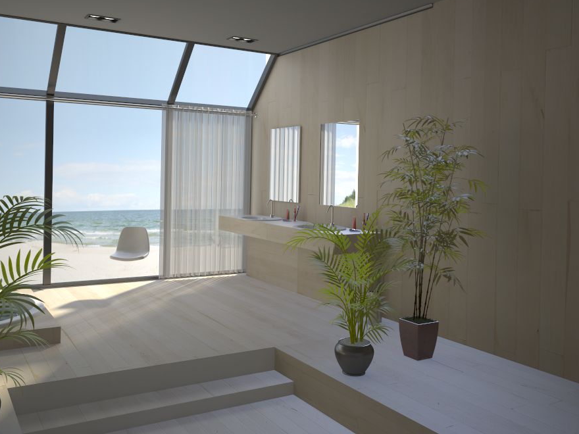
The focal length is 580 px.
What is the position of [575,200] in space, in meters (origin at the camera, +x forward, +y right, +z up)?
(3.81, 1.85, 0.11)

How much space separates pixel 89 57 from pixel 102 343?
13476 millimetres

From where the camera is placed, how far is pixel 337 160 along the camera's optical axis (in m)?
5.99

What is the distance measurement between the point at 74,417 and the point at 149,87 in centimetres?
1429

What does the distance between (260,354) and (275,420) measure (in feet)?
2.18

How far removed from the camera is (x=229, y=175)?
733 cm

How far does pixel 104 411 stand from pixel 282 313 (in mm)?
2195

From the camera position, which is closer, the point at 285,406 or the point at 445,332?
the point at 285,406

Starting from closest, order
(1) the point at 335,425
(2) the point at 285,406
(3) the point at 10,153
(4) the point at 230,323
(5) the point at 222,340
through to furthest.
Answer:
(1) the point at 335,425 → (2) the point at 285,406 → (5) the point at 222,340 → (4) the point at 230,323 → (3) the point at 10,153

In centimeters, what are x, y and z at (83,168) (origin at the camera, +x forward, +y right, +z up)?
(1619, -580, 136)

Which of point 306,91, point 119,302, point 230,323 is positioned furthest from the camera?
point 306,91

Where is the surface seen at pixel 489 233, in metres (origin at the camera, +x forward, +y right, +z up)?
(4.40, 1.49, -0.12)

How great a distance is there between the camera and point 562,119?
12.7 feet

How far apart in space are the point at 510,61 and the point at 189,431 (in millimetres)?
3317

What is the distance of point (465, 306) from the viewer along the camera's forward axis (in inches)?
182

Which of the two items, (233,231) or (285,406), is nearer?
(285,406)

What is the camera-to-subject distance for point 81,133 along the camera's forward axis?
633 inches

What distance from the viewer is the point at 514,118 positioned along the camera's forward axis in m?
4.17

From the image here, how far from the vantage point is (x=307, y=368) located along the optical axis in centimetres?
407

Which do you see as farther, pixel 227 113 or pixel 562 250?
pixel 227 113

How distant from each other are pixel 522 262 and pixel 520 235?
0.19 m

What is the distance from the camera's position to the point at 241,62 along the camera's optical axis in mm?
17250

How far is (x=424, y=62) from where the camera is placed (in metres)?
4.90
